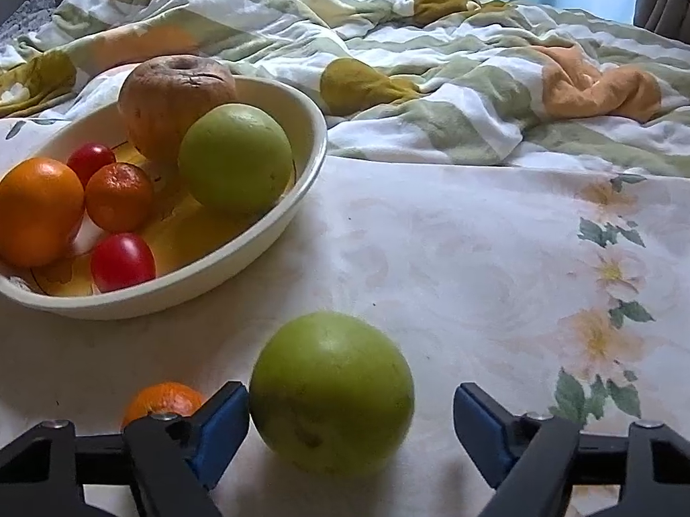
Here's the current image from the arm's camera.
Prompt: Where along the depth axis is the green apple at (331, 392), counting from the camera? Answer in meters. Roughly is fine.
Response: 0.12

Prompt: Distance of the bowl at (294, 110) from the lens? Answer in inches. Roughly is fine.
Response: 11

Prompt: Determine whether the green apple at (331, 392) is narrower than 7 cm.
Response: Yep

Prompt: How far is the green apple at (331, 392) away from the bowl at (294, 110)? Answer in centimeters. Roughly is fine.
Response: 19

